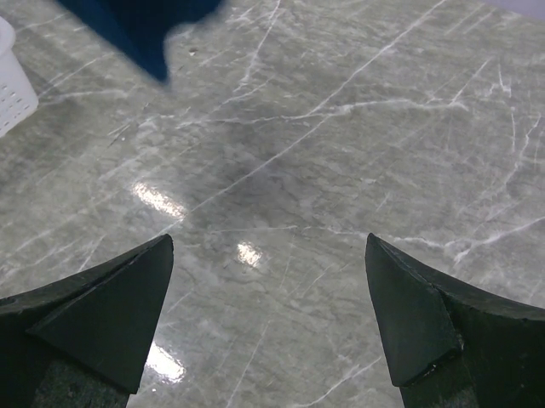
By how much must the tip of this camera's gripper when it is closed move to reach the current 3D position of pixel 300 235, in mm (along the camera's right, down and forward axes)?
(28, 17, 211)

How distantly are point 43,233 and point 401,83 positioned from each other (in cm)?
47.0

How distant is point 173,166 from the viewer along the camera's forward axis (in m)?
0.401

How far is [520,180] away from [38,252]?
54.5 centimetres

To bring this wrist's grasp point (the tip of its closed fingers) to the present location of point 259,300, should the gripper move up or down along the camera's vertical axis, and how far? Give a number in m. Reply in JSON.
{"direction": "down", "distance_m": 0.080}

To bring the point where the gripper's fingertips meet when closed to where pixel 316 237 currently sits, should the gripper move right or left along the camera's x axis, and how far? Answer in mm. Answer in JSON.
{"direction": "right", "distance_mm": 45}

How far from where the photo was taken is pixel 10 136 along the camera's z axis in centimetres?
43.0

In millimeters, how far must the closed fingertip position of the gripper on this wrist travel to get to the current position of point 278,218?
220

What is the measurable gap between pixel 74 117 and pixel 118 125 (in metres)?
0.065

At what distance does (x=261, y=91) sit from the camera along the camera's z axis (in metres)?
0.439

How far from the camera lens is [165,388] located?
309 millimetres

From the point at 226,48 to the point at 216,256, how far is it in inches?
11.77

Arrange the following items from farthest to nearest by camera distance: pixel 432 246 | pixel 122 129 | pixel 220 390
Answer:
pixel 122 129
pixel 432 246
pixel 220 390

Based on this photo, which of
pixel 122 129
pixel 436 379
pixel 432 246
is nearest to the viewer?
pixel 436 379

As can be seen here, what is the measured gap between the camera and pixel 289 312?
1.082 ft

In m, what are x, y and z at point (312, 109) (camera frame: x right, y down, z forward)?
(0.042, -0.118, 0.424)

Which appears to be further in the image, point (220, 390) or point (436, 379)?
point (220, 390)

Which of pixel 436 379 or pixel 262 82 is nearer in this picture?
pixel 436 379

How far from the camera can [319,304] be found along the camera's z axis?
1.087 feet

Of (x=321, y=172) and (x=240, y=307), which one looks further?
(x=321, y=172)

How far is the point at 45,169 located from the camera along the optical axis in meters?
0.408

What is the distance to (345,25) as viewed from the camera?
0.479 meters

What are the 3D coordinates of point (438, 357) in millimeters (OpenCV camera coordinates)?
(38, 37, 80)

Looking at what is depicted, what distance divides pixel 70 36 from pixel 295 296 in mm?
503

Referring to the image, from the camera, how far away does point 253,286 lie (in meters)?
0.341

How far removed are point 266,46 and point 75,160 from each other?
0.296 metres

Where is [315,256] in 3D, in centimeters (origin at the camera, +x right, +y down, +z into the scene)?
(3.8, 5.6, 35.0)
